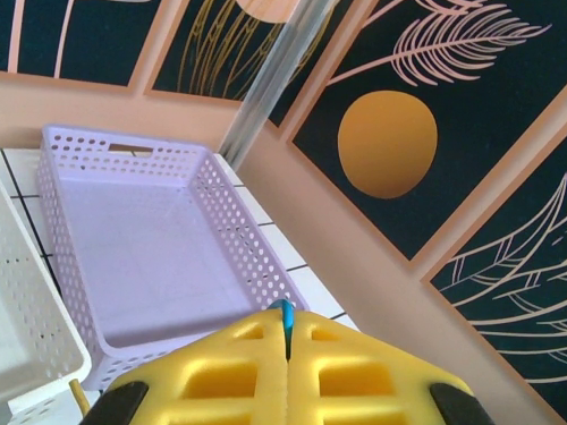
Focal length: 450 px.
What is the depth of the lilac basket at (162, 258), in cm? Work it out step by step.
Physical size ≈ 26.5 cm
Edge pixels: (52, 266), (236, 193)
Apparent size = √((236 - 52)² + (266 - 193)²) = 198 px
Depth = focal length × physical size / apparent size = 450 × 26.5 / 198 = 60.2 cm
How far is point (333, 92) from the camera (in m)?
0.793
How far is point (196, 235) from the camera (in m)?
0.668
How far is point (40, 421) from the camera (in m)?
0.379
